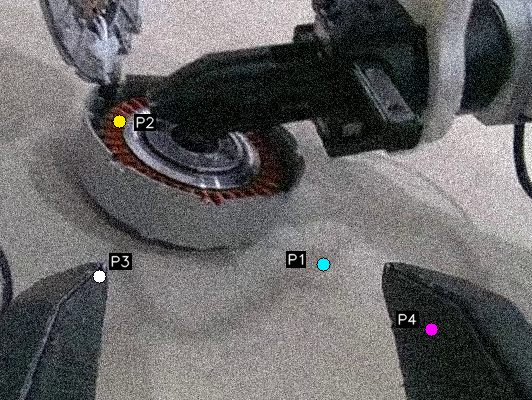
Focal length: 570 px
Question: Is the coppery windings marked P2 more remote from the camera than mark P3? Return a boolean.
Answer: true

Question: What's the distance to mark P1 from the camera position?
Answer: ~9.7 inches

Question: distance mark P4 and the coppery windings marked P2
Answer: ~6.8 inches

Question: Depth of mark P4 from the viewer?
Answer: ~3.5 inches

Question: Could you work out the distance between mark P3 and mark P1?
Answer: ~6.3 inches

